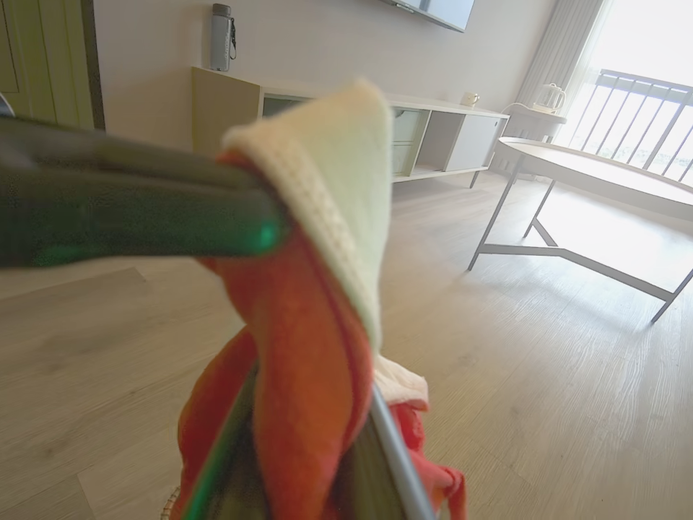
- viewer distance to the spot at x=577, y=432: 871 mm
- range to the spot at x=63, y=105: 1044 mm
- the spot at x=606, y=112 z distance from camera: 3320 mm
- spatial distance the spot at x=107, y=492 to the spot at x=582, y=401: 1073 mm
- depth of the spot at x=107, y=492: 499 mm
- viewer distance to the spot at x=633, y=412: 981 mm
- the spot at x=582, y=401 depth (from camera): 971 mm
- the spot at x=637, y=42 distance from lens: 3092 mm
